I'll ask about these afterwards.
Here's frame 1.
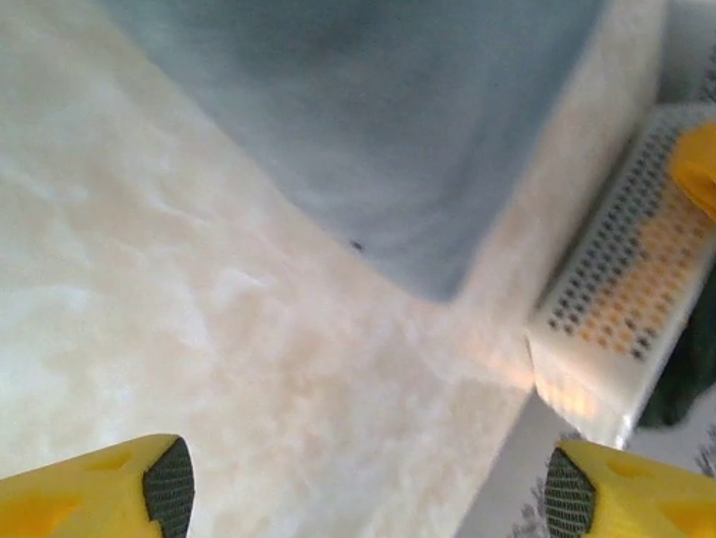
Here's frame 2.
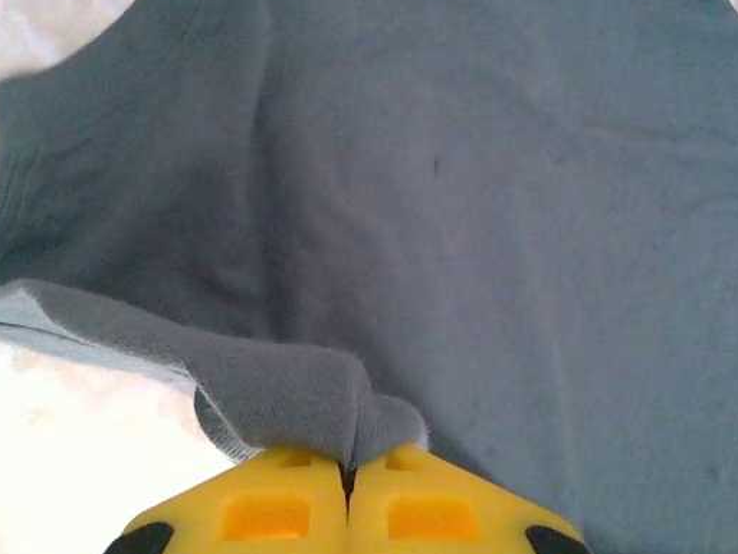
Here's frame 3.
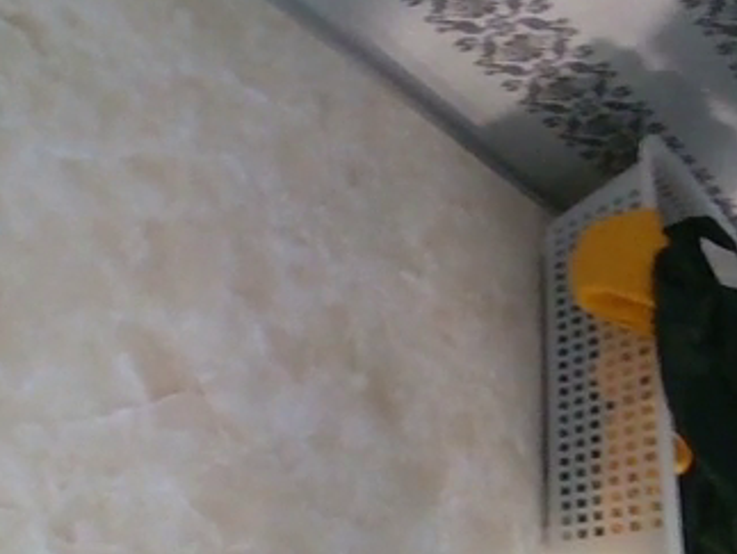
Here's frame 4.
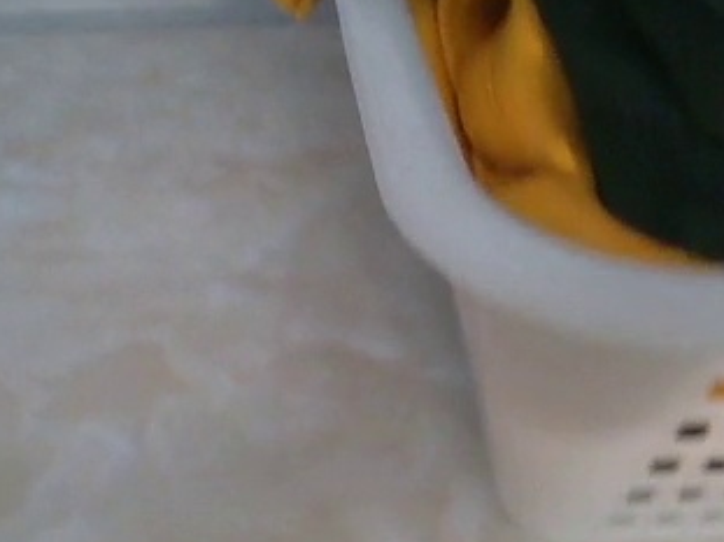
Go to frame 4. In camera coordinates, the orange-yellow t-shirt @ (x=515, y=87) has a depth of 18.5 centimetres.
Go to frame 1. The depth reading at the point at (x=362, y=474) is 32.4 centimetres.
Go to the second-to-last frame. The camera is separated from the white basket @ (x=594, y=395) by 63.1 centimetres.
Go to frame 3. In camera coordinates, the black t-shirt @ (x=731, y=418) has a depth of 58.0 centimetres.
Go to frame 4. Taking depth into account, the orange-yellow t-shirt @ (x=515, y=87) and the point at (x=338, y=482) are 10.1 centimetres apart.
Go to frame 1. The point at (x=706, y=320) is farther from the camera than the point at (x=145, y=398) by 24.4 centimetres.
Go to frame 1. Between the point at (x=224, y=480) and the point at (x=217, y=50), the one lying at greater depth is the point at (x=224, y=480).
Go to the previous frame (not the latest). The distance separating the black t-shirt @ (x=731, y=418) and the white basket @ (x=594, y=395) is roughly 8.9 centimetres.
